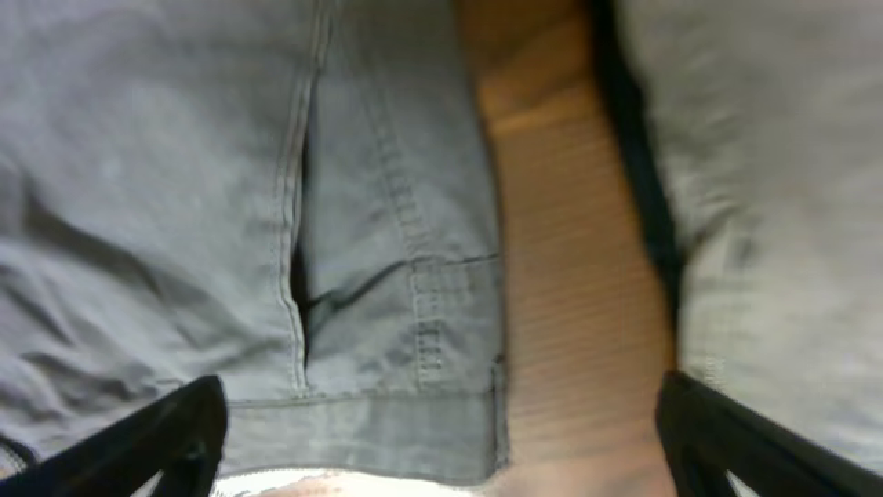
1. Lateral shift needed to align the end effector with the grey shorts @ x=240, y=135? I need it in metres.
About 0.083 m to the left, I think.
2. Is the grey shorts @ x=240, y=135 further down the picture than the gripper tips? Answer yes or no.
No.
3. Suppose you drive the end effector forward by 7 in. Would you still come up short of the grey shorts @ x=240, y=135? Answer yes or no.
No.
